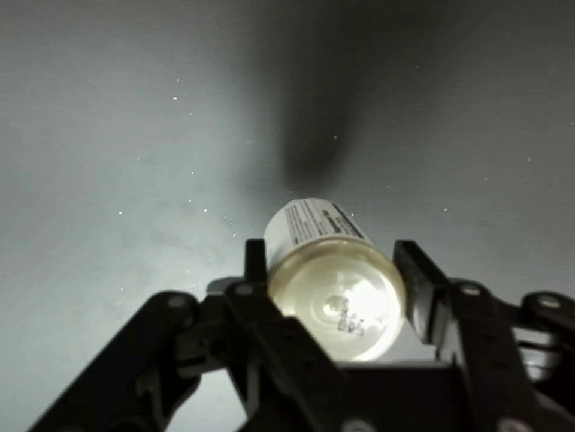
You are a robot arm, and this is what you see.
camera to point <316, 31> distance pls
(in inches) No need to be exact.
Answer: 12 inches
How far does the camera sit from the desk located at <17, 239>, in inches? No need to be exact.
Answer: 13 inches
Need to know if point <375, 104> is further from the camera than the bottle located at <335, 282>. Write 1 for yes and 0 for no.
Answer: 1
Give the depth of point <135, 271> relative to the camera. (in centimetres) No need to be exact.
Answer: 33 centimetres
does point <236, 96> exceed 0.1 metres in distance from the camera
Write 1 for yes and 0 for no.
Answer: 1
